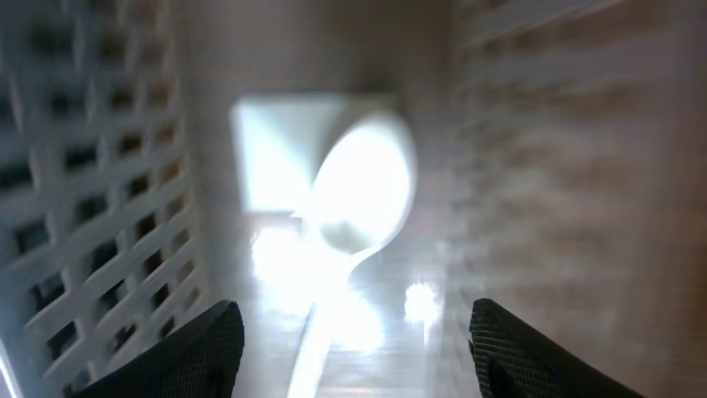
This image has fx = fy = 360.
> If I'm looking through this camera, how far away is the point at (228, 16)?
Approx. 0.139 meters.
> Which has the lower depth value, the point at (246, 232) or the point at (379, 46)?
The point at (379, 46).
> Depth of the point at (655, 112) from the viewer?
Approx. 0.149 meters.
